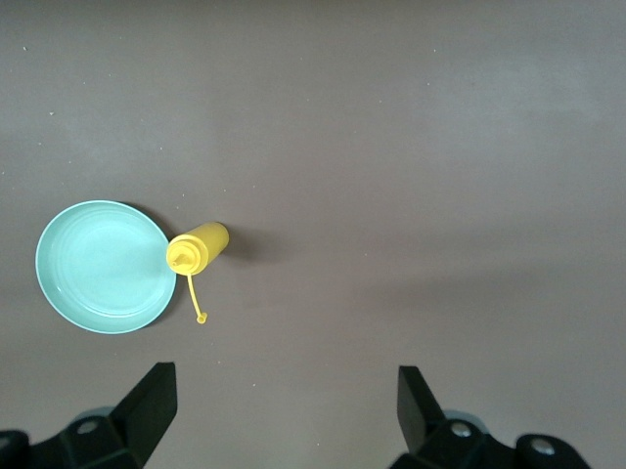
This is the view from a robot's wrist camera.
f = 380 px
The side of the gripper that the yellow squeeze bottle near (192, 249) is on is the left.
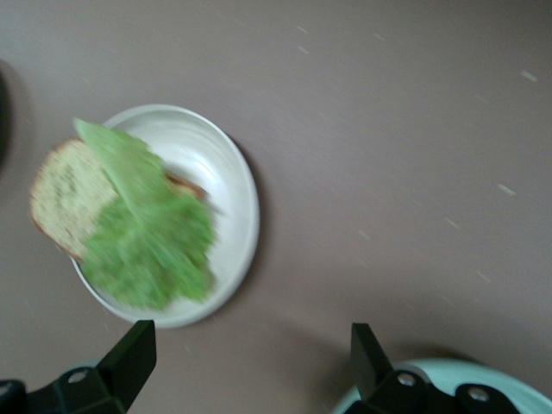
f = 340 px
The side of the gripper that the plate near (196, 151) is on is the left.
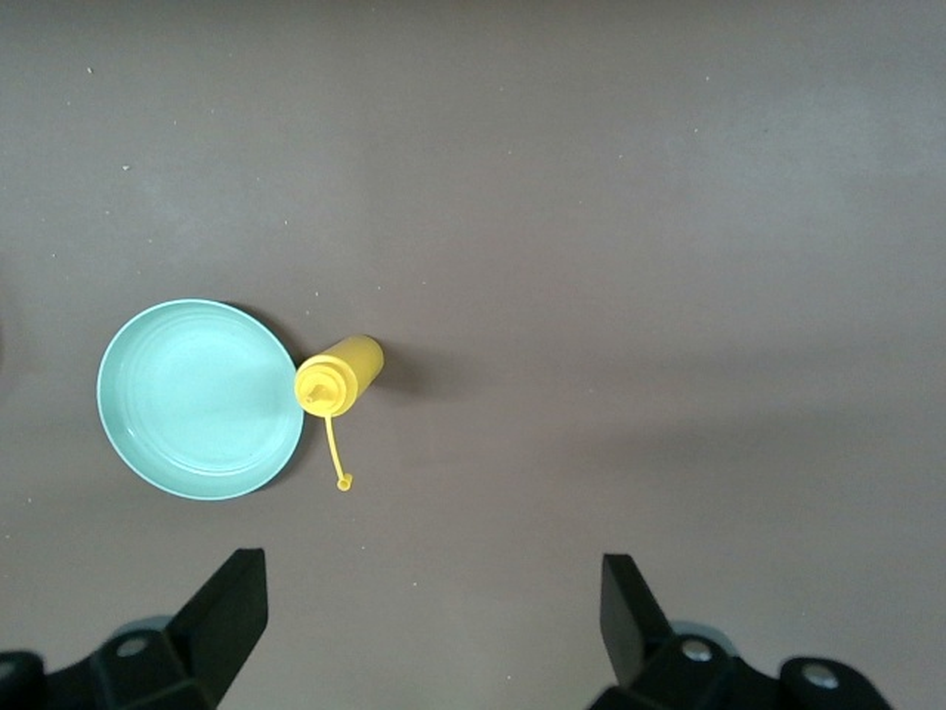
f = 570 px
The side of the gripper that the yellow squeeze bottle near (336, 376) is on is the left.
